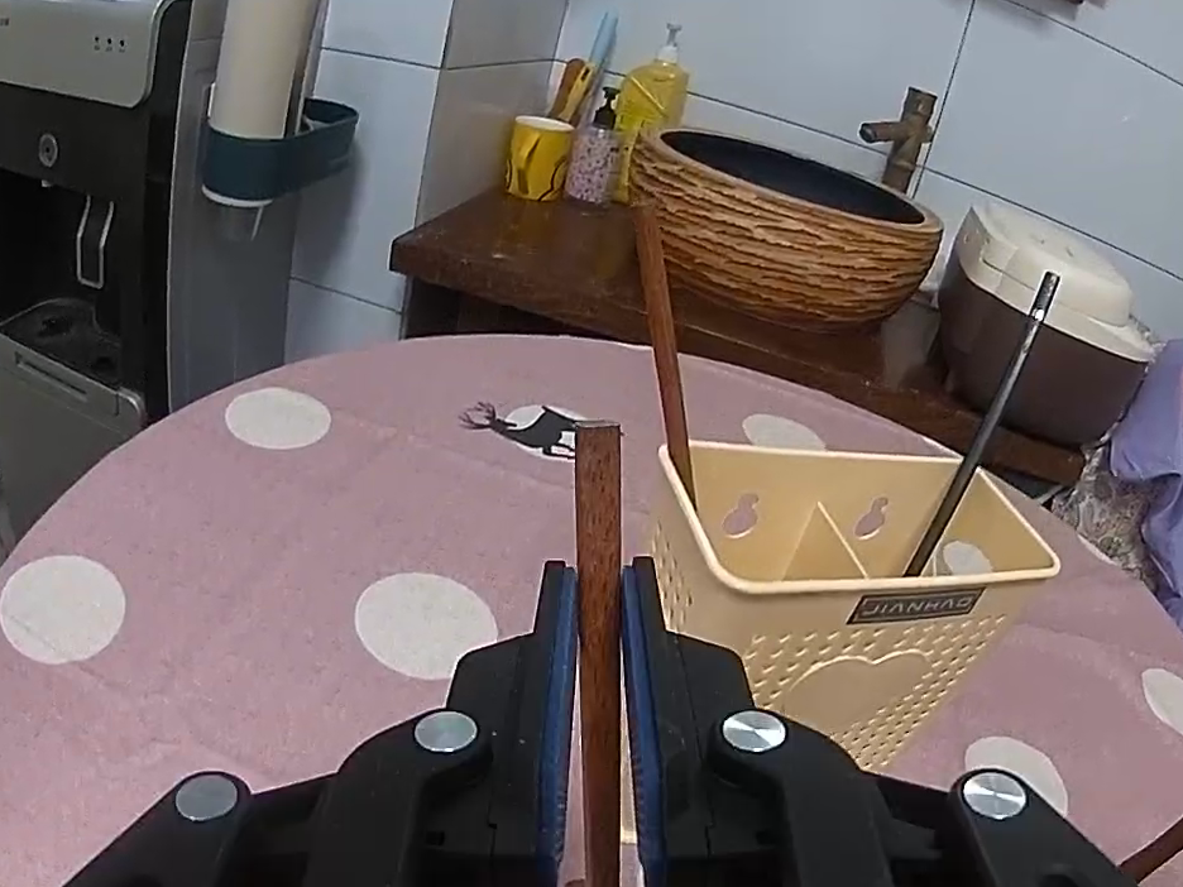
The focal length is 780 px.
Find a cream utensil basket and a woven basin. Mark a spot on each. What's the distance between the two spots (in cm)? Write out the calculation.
Cream utensil basket: pixel (798, 550), depth ~ 28.6 cm
Woven basin: pixel (770, 230), depth ~ 74.0 cm
Difference in the image plane ~ 23.4 cm
Depth difference = 74.0 - 28.6 = 45.4 cm
Straight-line distance = sqrt(difference in the image plane**2 + depth difference**2) = sqrt(23.4**2 + 45.4**2) = 51.1 cm
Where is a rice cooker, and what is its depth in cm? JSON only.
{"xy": [1092, 355], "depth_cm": 64.4}
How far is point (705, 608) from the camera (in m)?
0.211
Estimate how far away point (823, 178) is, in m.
1.012
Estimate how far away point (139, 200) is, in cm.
61.0
